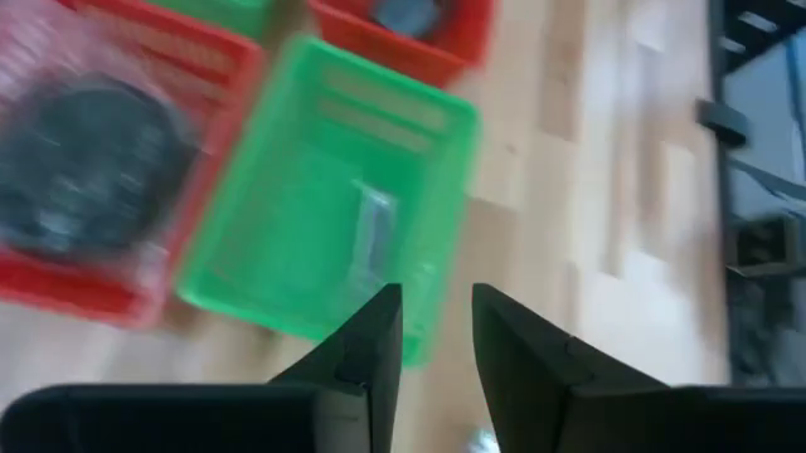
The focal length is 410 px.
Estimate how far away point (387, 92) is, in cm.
24.1
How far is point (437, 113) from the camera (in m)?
0.247
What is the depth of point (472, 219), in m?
0.284
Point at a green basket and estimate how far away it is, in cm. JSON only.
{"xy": [331, 222], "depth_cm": 25.5}
